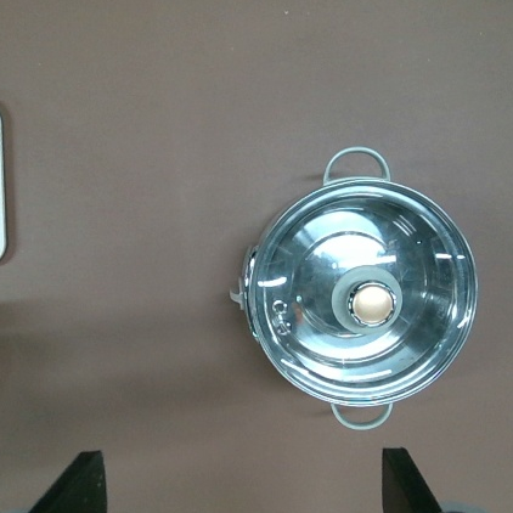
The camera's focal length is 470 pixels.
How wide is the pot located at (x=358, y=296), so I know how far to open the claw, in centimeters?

about 24.2 centimeters

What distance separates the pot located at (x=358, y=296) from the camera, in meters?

about 0.446 meters

